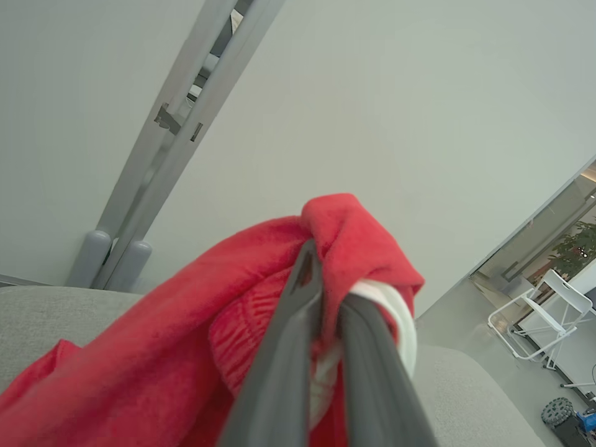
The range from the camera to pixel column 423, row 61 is 54 cm.
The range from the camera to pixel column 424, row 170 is 70 cm.
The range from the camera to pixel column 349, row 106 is 56 cm.
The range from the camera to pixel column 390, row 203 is 73 cm.
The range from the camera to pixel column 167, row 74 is 45 cm.
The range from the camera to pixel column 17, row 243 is 53 cm.
